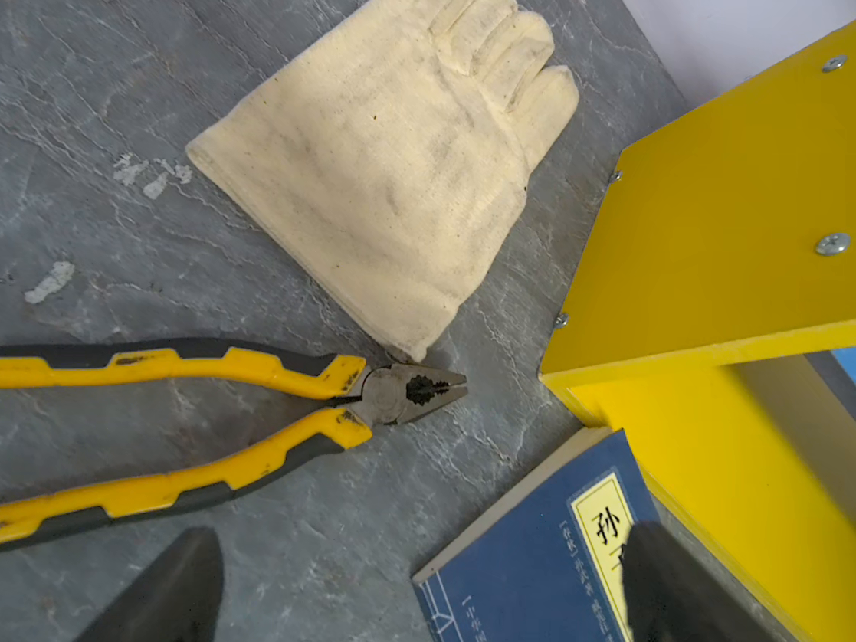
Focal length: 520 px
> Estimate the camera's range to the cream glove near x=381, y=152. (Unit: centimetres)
26.0
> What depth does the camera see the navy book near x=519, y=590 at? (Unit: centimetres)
22.8
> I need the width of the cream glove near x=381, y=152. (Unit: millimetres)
134
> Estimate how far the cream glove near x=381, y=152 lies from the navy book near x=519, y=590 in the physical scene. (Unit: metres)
0.199
